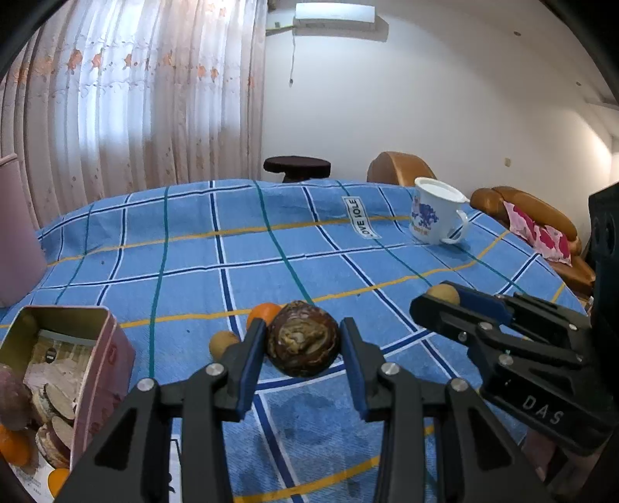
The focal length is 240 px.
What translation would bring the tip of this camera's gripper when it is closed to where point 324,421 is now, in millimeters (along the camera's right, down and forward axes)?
(15, 70, 2)

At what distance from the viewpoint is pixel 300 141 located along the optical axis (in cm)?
225.5

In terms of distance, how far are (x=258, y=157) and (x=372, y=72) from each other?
1.514m

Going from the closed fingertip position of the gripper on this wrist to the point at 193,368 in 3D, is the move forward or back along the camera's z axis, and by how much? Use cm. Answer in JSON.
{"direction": "forward", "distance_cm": 2.4}

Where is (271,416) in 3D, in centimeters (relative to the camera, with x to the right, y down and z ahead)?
(-2.1, 10.1, 13.3)

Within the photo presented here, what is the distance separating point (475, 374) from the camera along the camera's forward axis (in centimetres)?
15.3

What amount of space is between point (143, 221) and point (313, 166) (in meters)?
1.793

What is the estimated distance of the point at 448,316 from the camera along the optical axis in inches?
4.11

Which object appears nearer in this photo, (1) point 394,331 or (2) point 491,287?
(1) point 394,331

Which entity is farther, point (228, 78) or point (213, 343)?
point (228, 78)

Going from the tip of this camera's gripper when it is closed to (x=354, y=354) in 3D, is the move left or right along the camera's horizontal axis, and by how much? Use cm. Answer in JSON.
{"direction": "right", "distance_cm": 2.1}

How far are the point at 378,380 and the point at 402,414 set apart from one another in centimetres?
2.0

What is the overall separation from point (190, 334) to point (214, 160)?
70.77 inches

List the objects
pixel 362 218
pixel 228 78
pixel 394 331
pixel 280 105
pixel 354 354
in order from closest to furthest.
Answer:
1. pixel 354 354
2. pixel 394 331
3. pixel 362 218
4. pixel 228 78
5. pixel 280 105

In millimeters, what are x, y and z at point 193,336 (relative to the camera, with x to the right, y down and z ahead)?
(-94, 62, 180)

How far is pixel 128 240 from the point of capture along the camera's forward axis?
28.8 centimetres

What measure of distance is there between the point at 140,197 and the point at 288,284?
0.296 metres

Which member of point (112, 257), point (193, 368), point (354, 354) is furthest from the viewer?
point (112, 257)

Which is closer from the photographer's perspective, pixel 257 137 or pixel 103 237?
pixel 103 237

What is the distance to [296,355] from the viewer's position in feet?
0.330

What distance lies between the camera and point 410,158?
1302 mm

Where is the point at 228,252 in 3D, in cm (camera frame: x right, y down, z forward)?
(-9.6, -1.6, 29.6)

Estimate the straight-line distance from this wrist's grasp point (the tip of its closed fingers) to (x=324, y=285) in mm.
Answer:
127

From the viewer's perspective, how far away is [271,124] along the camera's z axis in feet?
7.116

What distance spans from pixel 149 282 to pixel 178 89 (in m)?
1.418

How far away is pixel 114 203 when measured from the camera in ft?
0.976

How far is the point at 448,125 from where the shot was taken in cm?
182.5
